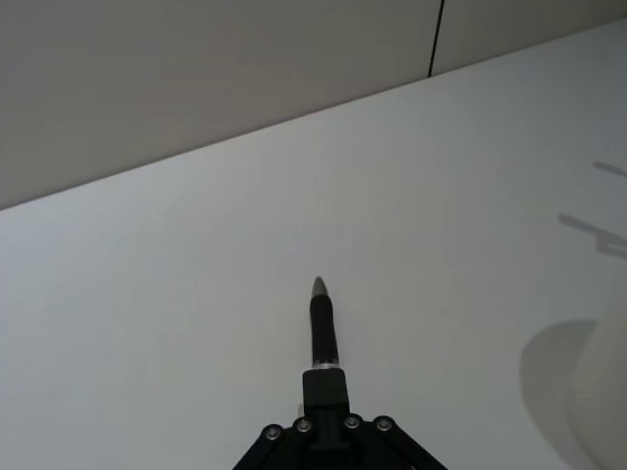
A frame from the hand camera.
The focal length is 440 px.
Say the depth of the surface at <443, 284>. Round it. 10in
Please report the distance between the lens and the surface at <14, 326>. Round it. 8in
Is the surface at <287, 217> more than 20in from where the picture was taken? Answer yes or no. no
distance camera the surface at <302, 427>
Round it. 6in
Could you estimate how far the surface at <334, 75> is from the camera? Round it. 15in
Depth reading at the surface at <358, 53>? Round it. 16in
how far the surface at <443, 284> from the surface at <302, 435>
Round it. 6in
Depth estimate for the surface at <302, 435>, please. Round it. 6in
